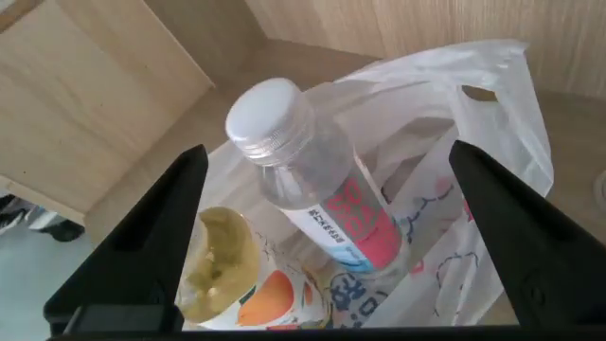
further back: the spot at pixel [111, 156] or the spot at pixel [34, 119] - the spot at pixel [111, 156]
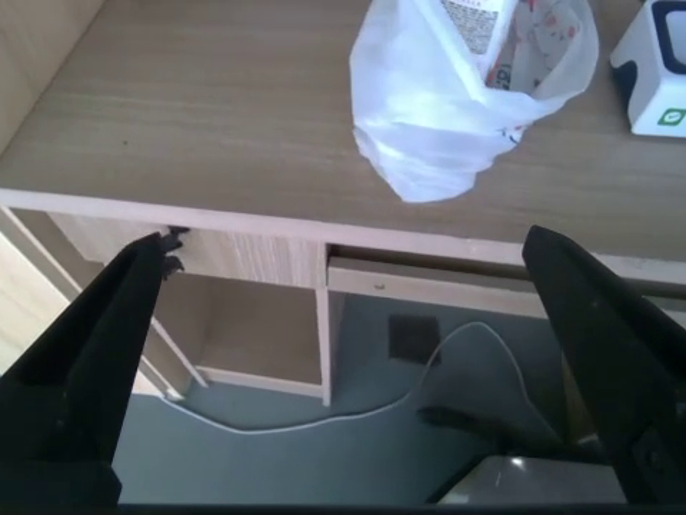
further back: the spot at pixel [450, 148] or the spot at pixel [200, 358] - the spot at pixel [200, 358]
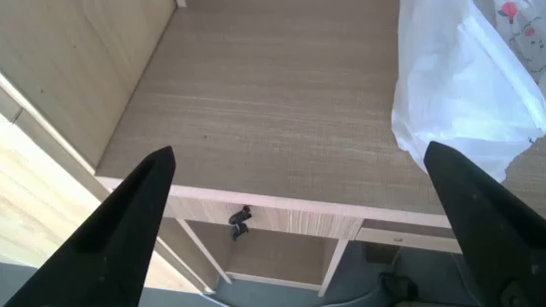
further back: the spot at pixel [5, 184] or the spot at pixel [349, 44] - the spot at pixel [349, 44]
